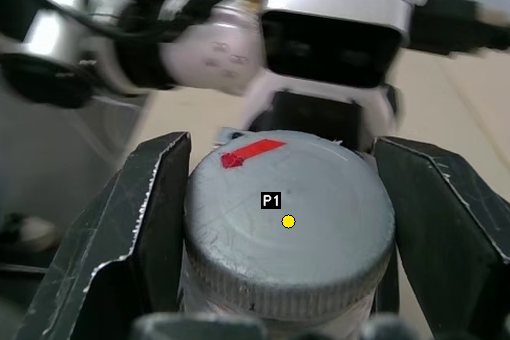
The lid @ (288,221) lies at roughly 8 cm from the camera.
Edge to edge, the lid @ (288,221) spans 4 cm.
